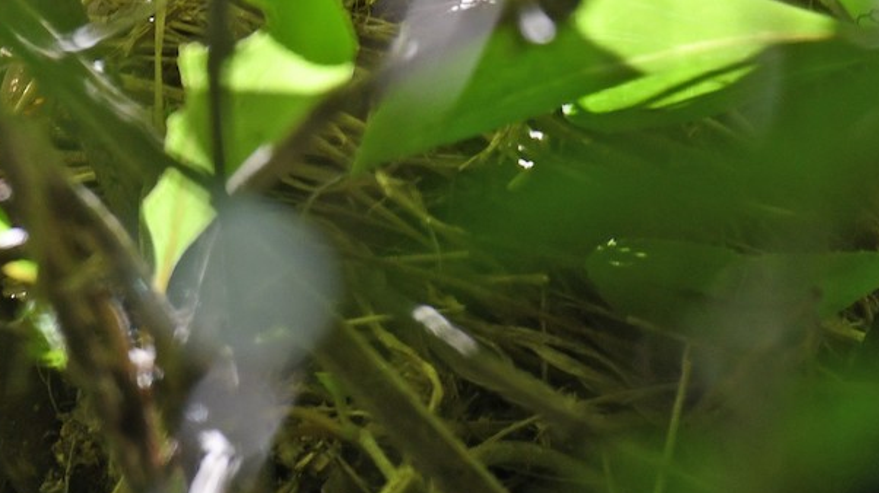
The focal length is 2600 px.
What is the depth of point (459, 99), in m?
0.49
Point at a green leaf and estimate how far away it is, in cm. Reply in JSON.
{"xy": [590, 54], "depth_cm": 49.7}
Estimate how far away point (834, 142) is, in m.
0.46
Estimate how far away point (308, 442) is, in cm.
73.8
